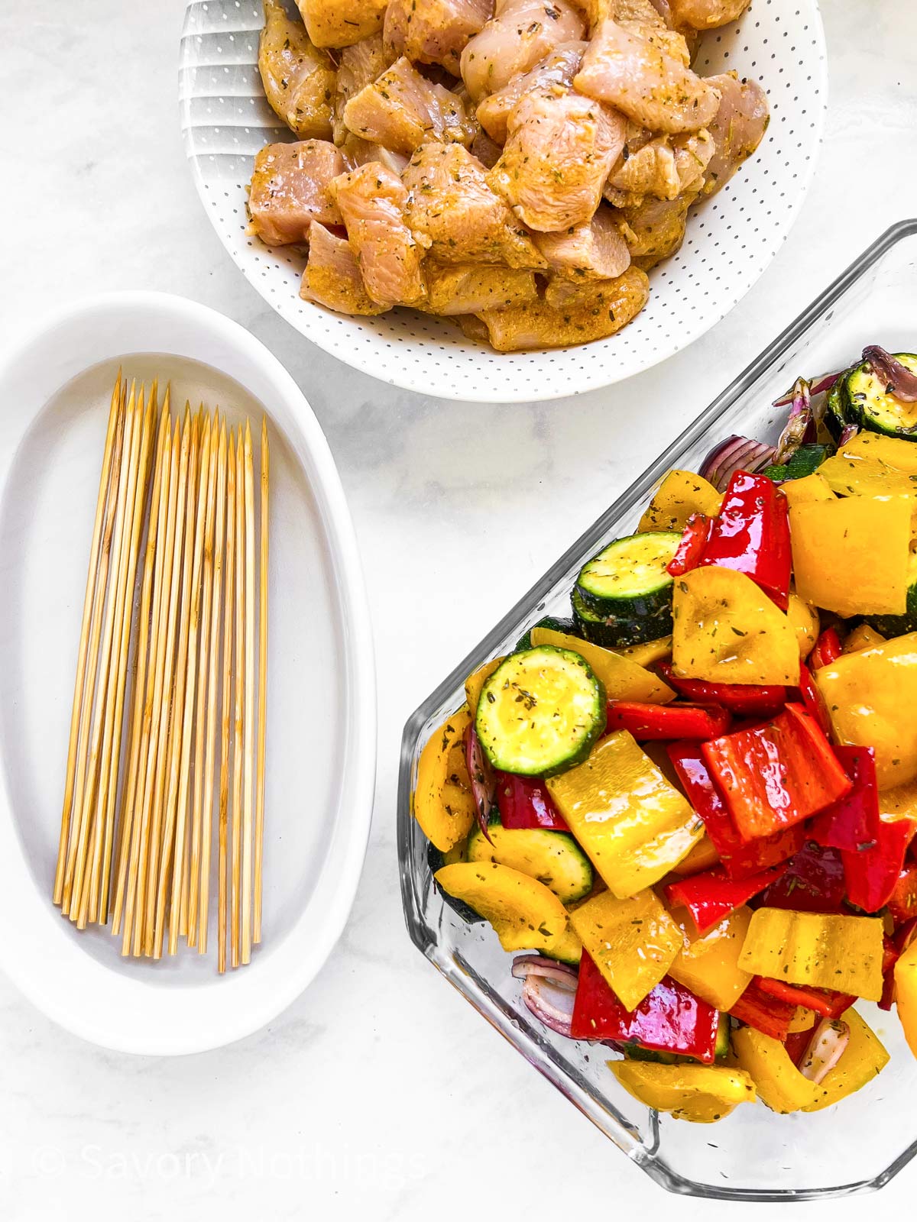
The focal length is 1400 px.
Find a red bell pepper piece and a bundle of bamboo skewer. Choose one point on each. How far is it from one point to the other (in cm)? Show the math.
Red bell pepper piece: at (648, 1019), depth ≈ 43.0 cm
Bundle of bamboo skewer: at (171, 690), depth ≈ 52.4 cm
Offset in the image plane ≈ 19.1 cm
Depth offset = 52.4 − 43.0 = 9.4 cm
Distance = √(offset in the image plane² + depth offset²) = √(19.1² + 9.4²) = 21.3 cm
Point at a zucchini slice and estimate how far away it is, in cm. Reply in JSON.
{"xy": [541, 712], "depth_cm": 42.9}
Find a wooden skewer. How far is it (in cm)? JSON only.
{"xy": [241, 698], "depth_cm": 52.3}
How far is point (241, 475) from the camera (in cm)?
52.8
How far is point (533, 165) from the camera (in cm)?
46.3
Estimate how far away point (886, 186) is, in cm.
56.2
